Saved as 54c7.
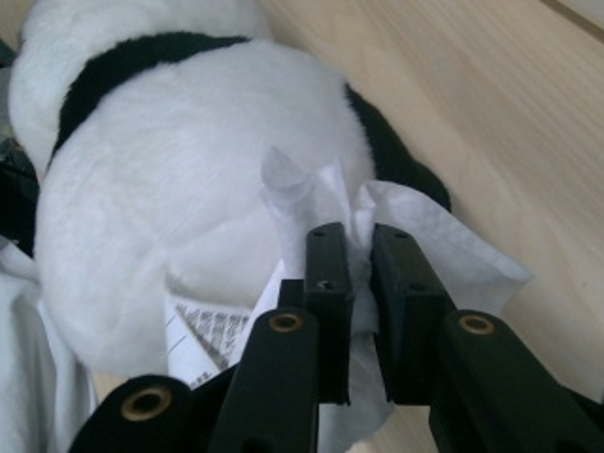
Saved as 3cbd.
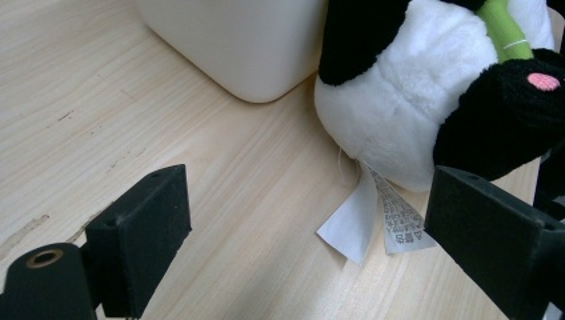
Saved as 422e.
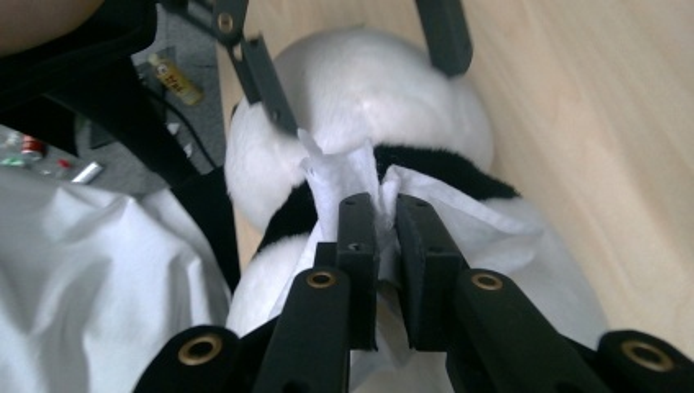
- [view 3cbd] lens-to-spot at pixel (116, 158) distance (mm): 206
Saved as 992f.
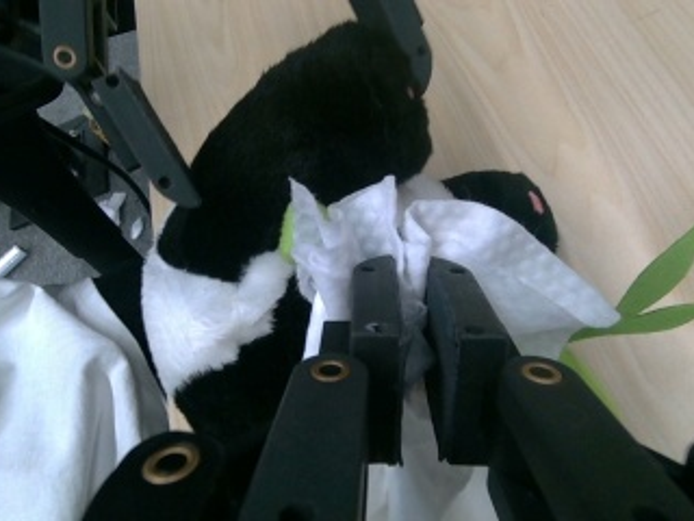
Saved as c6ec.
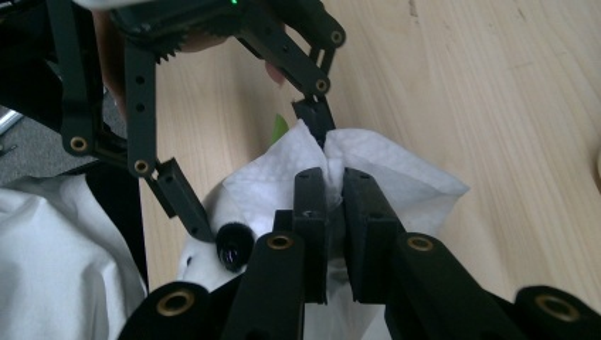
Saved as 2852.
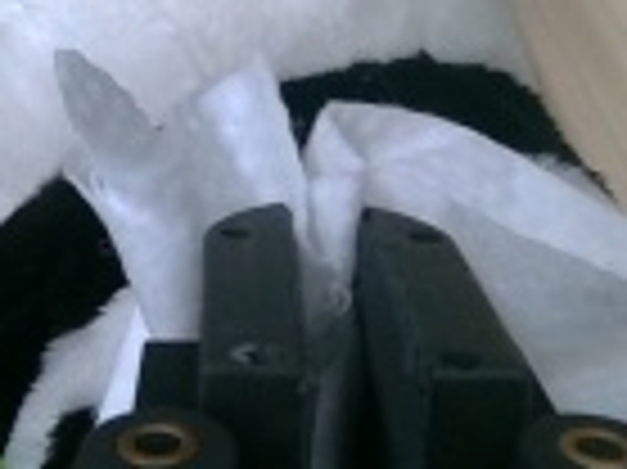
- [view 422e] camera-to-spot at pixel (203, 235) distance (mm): 354
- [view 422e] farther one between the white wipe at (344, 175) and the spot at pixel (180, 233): spot at pixel (180, 233)
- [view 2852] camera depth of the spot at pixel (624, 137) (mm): 260
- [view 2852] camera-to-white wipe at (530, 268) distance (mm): 116
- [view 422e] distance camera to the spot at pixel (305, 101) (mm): 160
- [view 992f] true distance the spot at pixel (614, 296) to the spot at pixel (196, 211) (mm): 189
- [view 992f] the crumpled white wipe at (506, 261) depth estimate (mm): 113
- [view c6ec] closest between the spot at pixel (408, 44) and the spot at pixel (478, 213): spot at pixel (478, 213)
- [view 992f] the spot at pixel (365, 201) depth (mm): 112
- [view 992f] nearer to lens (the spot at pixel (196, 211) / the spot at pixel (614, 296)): spot at pixel (196, 211)
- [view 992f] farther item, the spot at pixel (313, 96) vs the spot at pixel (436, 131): spot at pixel (436, 131)
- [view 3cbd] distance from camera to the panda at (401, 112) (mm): 173
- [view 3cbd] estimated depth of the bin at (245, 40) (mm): 196
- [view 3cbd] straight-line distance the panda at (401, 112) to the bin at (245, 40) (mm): 112
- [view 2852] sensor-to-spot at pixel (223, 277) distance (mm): 87
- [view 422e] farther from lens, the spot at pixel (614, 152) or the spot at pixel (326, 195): spot at pixel (614, 152)
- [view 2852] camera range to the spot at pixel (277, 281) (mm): 87
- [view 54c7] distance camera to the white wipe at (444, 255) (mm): 106
